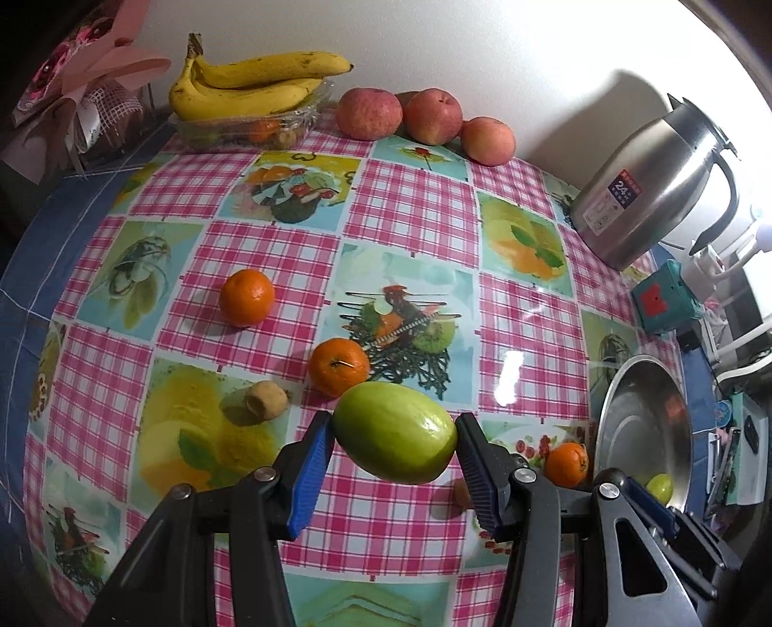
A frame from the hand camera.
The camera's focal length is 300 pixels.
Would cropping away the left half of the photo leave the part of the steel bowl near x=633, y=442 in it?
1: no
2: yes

2: yes

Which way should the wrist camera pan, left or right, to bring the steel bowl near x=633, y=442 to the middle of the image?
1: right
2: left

1: right

